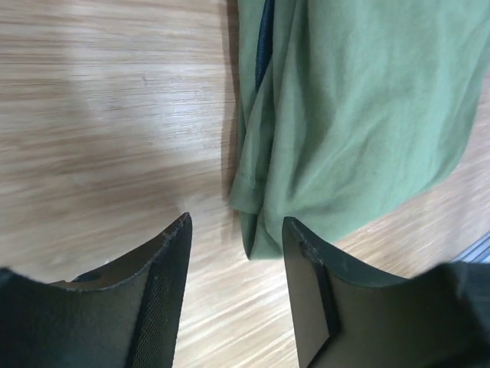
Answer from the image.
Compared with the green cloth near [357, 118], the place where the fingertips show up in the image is lower.
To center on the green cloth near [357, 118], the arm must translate right.
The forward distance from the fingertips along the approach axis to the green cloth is 0.064 m.
